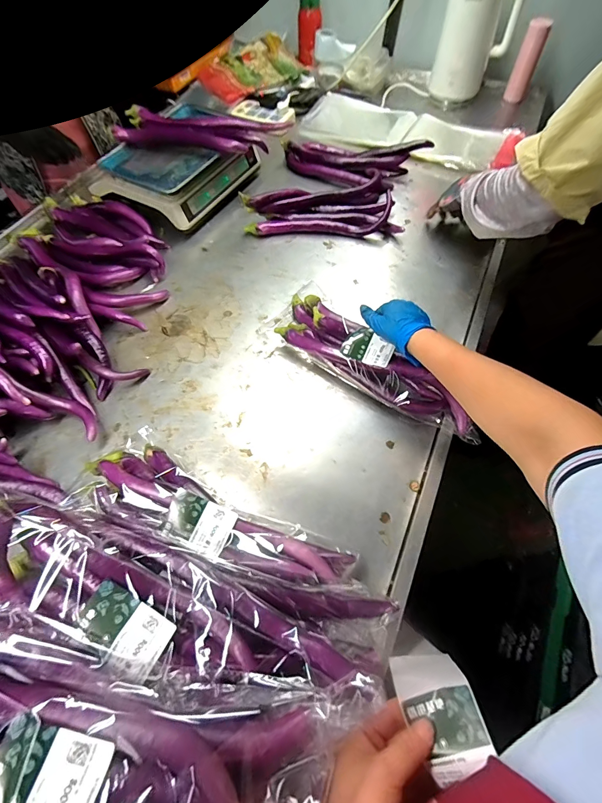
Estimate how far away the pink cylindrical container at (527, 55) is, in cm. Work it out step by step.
Edge pixels: (543, 17), (509, 104)
Physical size ≈ 26.4 cm
Apparent size = sqrt((543 - 509)^2 + (104 - 17)^2) = 93 px
Focal length ≈ 360 px
Depth = focal length * physical size / apparent size = 360 * 26.4 / 93 = 102.2 cm
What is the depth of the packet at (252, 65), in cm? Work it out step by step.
Edge pixels: (205, 89), (291, 52)
Physical size ≈ 31.0 cm
Apparent size = sqrt((291 - 205)^2 + (89 - 52)^2) = 94 px
Depth = focal length * physical size / apparent size = 360 * 31.0 / 94 = 118.7 cm
